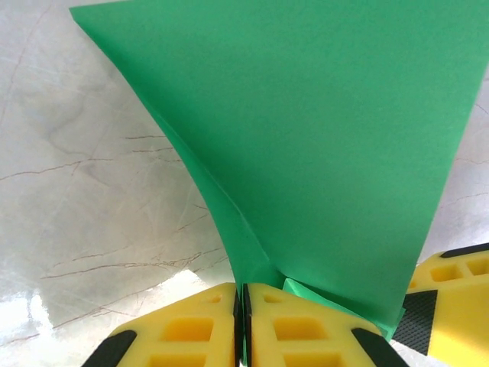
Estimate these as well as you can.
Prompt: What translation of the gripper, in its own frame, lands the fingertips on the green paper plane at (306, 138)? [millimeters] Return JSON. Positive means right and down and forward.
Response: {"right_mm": 17, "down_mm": -48, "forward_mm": 9}

